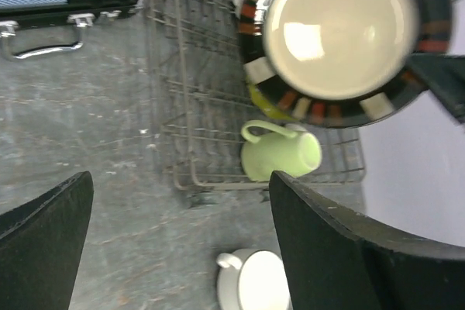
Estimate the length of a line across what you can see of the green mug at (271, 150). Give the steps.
Physical size ≈ 12.1 cm
Opposite edges: (242, 150), (321, 150)
Size in the image = 321 − 242 = 79 px
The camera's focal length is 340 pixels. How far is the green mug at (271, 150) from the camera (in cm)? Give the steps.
Distance from the camera = focal length × physical size / size in the image = 340 × 12.1 / 79 = 52.1 cm
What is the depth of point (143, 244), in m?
0.427
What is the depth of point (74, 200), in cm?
12.2
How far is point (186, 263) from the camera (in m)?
0.458
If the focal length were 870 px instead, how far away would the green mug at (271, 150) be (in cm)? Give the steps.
Distance from the camera = focal length × physical size / size in the image = 870 × 12.1 / 79 = 133.3 cm
